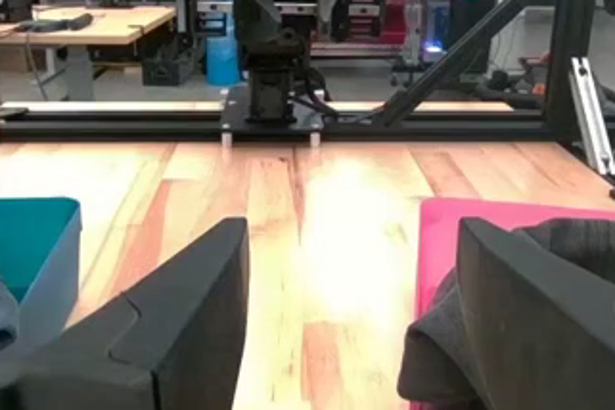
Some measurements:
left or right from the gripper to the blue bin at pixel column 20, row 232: left
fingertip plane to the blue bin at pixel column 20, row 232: 11.7 inches
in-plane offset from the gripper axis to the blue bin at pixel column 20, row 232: left by 8.4 inches / down by 6.2 inches
